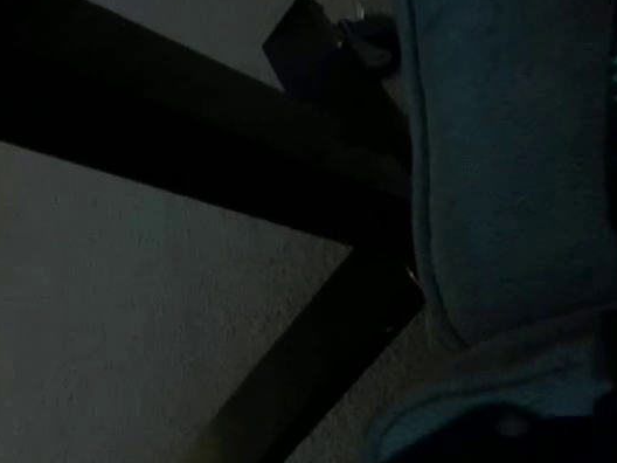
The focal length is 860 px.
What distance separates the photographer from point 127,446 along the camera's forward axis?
1.22 m

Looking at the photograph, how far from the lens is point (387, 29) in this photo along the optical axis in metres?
0.94

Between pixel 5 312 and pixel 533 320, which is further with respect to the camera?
pixel 5 312

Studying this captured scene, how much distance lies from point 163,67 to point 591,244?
12.50 inches

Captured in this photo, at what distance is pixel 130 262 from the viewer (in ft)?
4.26

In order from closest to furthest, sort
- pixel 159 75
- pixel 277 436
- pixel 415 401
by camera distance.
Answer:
1. pixel 415 401
2. pixel 159 75
3. pixel 277 436

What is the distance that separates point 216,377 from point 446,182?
84.3cm

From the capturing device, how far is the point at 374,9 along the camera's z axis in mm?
973

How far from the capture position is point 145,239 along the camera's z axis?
1.28 metres

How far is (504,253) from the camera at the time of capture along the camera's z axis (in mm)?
297

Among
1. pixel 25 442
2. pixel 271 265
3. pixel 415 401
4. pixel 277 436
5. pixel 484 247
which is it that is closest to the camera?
pixel 415 401

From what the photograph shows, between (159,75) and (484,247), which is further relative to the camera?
(159,75)

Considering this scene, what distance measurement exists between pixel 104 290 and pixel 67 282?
0.324ft

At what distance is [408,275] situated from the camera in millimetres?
748

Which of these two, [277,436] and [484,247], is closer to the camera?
[484,247]

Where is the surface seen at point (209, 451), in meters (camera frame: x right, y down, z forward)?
(-0.096, 0.222, 0.891)

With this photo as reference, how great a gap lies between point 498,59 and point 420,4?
0.05 meters

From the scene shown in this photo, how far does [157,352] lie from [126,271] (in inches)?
5.68

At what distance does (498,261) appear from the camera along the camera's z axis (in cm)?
29.9

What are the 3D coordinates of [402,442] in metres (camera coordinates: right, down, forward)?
(0.030, 0.068, 0.275)

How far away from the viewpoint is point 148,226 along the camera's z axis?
1286 mm

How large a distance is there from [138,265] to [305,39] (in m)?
0.53

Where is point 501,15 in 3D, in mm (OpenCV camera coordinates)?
(71, -79, 312)
